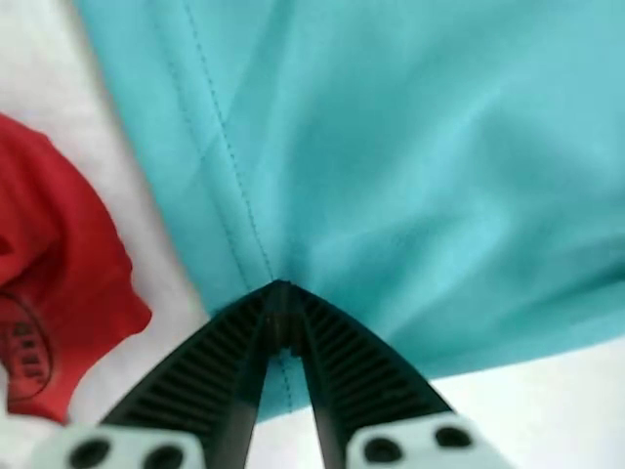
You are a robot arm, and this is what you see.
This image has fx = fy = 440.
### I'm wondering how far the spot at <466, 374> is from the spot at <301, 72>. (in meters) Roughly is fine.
0.10

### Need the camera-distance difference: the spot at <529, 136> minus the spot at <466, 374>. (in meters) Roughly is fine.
-0.02

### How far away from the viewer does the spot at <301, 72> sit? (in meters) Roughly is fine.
0.10

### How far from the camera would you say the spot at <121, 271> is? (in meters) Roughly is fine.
0.11

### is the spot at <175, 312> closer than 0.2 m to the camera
yep

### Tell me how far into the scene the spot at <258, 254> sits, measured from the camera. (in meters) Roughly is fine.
0.12

